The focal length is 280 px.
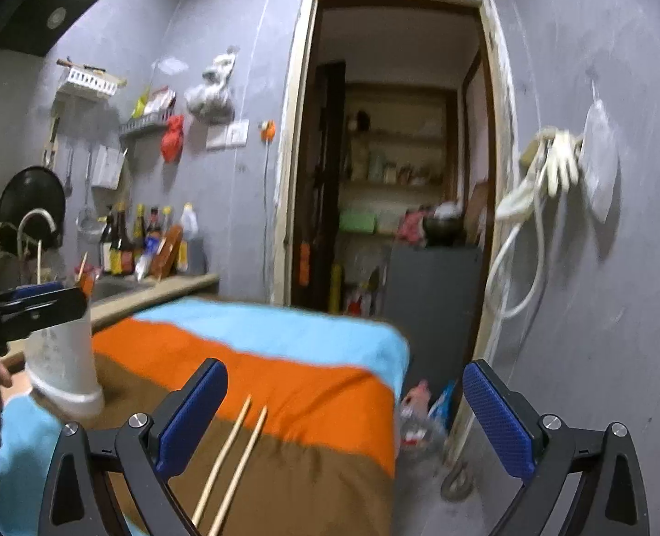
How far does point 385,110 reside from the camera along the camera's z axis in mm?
1999

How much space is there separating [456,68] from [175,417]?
97.41 inches

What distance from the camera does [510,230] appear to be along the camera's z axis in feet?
2.368

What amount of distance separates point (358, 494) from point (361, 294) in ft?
5.750

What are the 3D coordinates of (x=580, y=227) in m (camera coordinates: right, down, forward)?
(0.609, -0.108, 0.485)

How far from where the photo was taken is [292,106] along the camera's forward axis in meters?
0.840

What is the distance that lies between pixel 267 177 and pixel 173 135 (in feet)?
1.446

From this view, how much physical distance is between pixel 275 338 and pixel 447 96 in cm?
218.5

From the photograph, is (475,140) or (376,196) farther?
(376,196)

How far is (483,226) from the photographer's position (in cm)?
110.2

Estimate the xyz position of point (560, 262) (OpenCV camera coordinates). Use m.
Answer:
(0.617, -0.021, 0.574)

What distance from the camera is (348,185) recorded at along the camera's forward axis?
2.142 m

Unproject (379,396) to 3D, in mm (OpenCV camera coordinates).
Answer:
(64, 168, 340)

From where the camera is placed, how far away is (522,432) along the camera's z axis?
56 millimetres

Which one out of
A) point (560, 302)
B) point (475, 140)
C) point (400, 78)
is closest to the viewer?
point (560, 302)

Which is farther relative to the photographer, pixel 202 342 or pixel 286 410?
pixel 202 342

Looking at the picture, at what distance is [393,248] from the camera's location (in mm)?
1189

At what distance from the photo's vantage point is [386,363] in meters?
0.413

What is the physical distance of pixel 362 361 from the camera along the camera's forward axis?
0.397 meters

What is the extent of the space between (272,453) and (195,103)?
1.038 meters

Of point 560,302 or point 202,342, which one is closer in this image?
point 202,342

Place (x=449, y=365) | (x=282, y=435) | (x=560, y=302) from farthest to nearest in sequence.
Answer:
1. (x=449, y=365)
2. (x=560, y=302)
3. (x=282, y=435)

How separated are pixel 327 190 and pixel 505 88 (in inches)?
46.99
